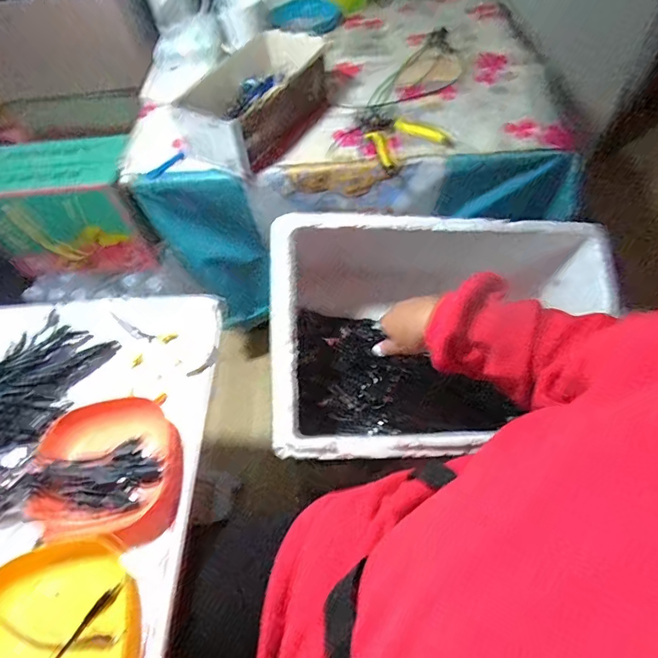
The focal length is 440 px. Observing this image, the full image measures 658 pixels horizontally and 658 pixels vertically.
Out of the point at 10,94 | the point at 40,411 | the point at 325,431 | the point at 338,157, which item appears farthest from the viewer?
the point at 10,94

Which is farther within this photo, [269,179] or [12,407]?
[269,179]

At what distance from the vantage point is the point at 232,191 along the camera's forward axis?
0.722 meters

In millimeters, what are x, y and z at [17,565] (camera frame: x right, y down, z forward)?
(-285, 216, 404)

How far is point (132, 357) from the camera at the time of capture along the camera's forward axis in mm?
544

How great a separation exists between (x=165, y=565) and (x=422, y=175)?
62.8 centimetres

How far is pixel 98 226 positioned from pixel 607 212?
94.0cm

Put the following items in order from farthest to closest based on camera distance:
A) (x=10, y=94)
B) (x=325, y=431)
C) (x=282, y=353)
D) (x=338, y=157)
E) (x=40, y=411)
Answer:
(x=10, y=94)
(x=338, y=157)
(x=325, y=431)
(x=282, y=353)
(x=40, y=411)

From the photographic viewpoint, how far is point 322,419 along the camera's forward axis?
2.180 feet

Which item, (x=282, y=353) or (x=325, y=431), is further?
(x=325, y=431)

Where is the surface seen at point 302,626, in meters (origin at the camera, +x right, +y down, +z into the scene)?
(-0.024, 0.274, 0.406)

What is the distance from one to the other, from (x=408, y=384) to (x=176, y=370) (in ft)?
1.087

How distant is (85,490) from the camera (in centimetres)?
44.5

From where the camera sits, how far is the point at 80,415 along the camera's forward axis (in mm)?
479

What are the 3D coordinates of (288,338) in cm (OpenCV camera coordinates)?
(-5.6, 1.3, 60.1)

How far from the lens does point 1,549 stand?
0.441 meters

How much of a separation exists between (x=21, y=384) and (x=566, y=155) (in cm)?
81.0

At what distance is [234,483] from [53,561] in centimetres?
54.5

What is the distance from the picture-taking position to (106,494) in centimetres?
44.4

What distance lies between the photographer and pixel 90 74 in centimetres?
84.0

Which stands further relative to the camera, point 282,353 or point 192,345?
point 282,353

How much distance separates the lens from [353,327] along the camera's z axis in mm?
745

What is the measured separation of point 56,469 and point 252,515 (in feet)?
1.697
